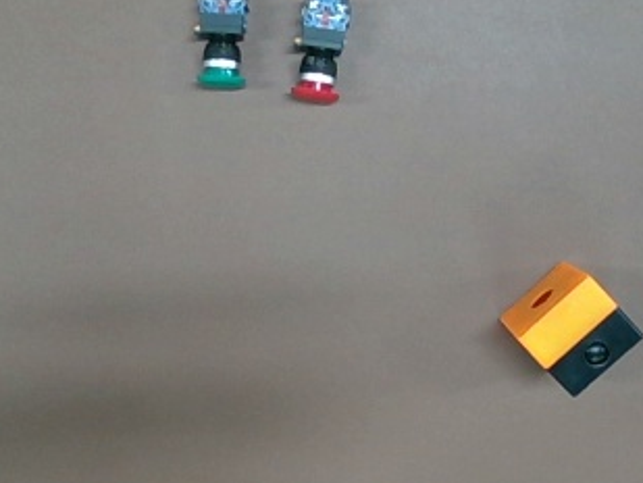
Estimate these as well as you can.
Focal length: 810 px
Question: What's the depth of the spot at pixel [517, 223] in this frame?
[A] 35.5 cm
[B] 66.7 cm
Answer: [B] 66.7 cm

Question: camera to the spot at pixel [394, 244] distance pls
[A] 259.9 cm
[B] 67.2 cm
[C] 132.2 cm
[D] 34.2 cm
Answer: [B] 67.2 cm

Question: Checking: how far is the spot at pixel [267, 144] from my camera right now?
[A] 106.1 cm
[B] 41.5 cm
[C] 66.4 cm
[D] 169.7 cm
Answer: [C] 66.4 cm

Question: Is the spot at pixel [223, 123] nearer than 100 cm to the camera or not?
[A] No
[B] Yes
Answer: [B] Yes

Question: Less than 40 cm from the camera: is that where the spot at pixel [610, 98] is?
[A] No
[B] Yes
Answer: [A] No

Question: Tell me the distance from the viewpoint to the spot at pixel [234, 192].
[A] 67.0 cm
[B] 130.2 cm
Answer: [A] 67.0 cm

